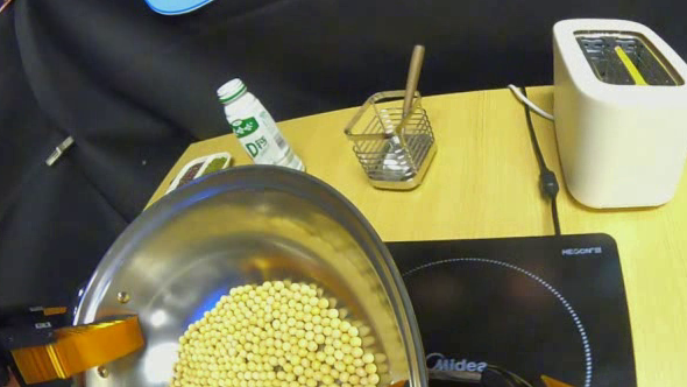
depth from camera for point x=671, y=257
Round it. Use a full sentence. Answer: From the viewpoint of this photo, point x=671, y=257 is 26 cm away.
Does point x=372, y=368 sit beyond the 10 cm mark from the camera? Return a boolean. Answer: true
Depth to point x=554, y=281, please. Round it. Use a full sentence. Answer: The camera is separated from point x=554, y=281 by 26 cm.
